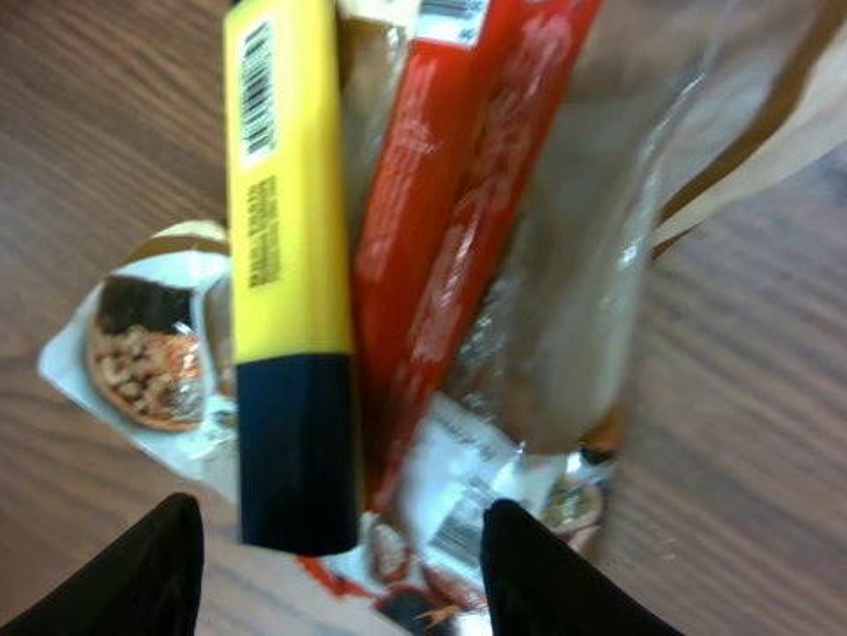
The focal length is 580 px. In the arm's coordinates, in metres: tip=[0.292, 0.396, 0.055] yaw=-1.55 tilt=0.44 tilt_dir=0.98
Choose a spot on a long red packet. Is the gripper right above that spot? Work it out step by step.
Long red packet: pixel (542, 78)
Spot straight below the gripper: (355, 514)
Error right in the image ≈ 0.025 m
Error up in the image ≈ 0.071 m
Image right, in the arm's axes = (cos(yaw), sin(yaw)) = (cos(-1.55), sin(-1.55)) = (0.021, -1.000)
Image up, in the arm's axes = (-sin(yaw), cos(yaw)) = (1.000, 0.021)
Move = error right · image right + error up · image up = 0.025 · (0.021, -1.000) + 0.071 · (1.000, 0.021) = (0.072, -0.024) m
New position = tip + move = (0.292, 0.396) + (0.072, -0.024) = (0.364, 0.372) m
Distance to move = √(0.072² + (-0.024)²) = 0.076 m
Lined up (within 0.02 m)? 0.076 ≥ 0.02, so no
